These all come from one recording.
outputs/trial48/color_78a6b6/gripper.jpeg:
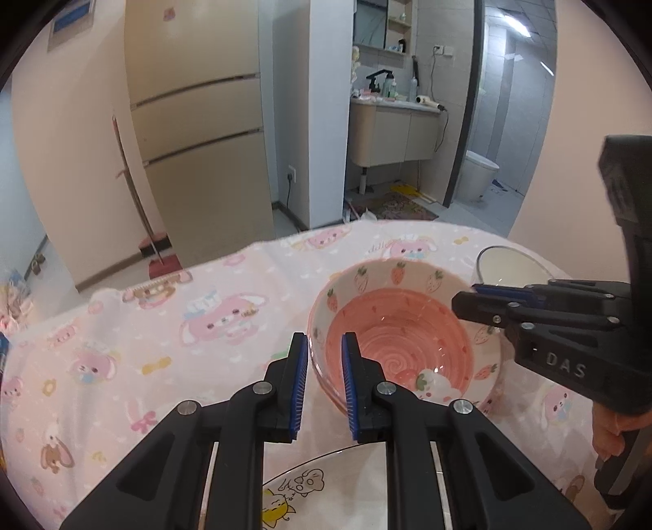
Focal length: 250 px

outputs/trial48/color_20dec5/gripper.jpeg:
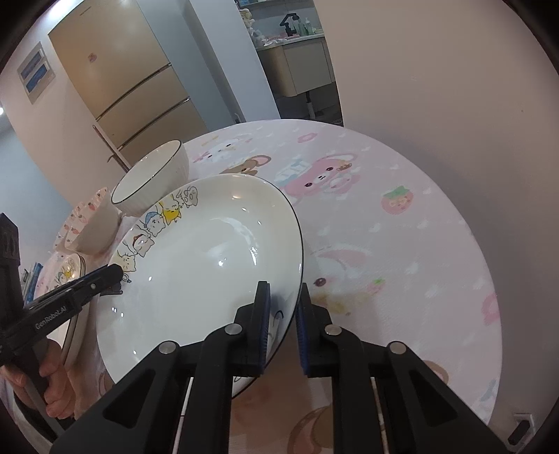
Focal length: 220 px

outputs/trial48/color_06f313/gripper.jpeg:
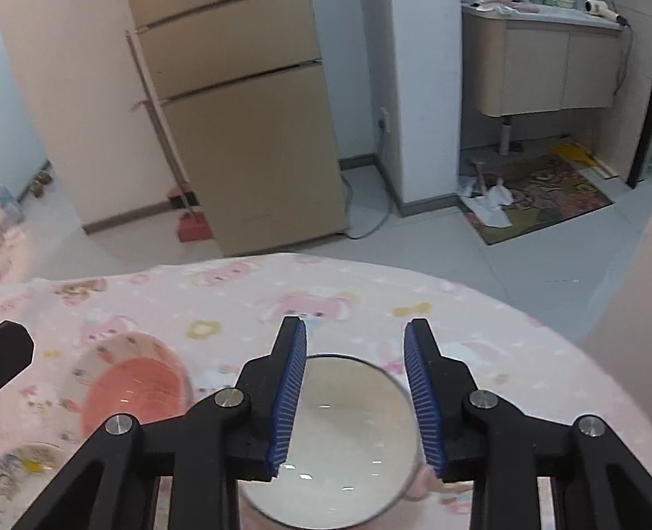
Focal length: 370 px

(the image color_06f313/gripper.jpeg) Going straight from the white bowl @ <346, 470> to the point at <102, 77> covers 1.711 meters.
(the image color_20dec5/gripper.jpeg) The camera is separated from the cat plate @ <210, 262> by 0.169 meters.
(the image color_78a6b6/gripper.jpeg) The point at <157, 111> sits 0.599 meters from the camera.
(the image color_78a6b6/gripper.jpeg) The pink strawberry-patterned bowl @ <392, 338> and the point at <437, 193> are 2.121 meters apart.
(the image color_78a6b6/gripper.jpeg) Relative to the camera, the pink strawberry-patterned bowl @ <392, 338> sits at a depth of 0.185 meters.
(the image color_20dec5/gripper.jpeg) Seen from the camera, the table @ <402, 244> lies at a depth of 0.133 meters.
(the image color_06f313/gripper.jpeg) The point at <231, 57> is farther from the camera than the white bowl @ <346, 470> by 0.696 meters.
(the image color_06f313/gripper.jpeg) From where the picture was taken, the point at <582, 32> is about 0.972 meters away.
